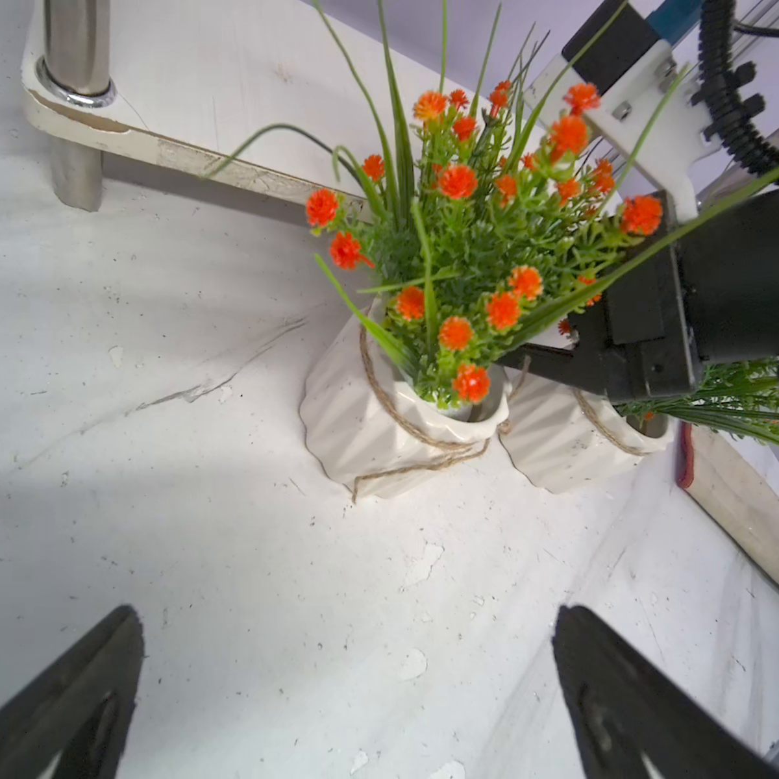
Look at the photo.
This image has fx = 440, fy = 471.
gripper lateral delta to the white pot at pixel [564, 456]: Right by 13.8 cm
the white pot at pixel [564, 456] approach depth from the jaw tips: 17.8 cm
